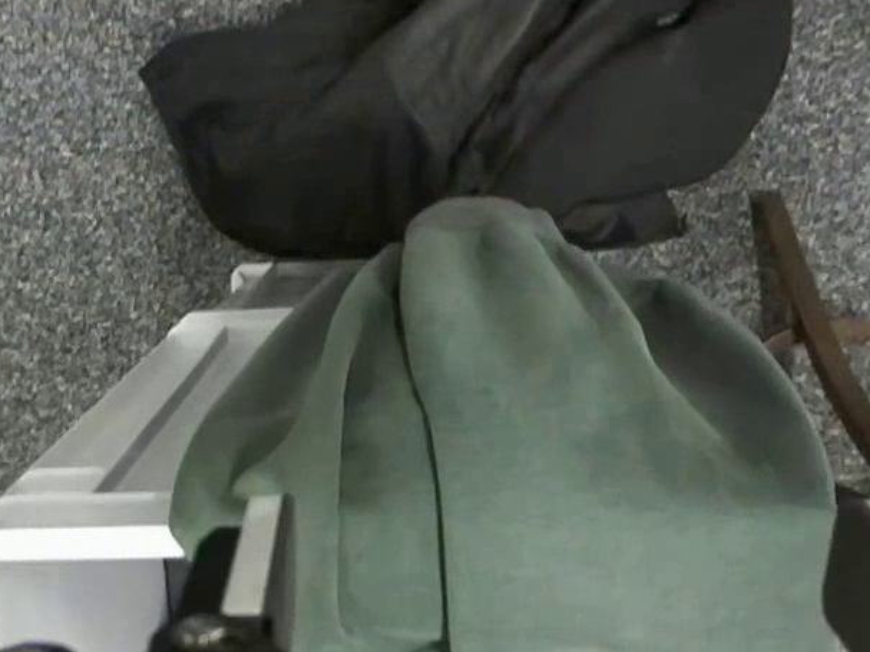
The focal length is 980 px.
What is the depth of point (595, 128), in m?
0.910
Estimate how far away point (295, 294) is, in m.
1.036
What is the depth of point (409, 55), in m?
0.851
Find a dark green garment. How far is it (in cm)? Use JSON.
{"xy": [539, 386], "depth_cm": 44.7}
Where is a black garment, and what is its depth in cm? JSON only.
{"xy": [523, 85], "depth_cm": 88.3}
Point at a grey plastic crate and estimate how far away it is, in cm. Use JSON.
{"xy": [80, 506], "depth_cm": 46.3}
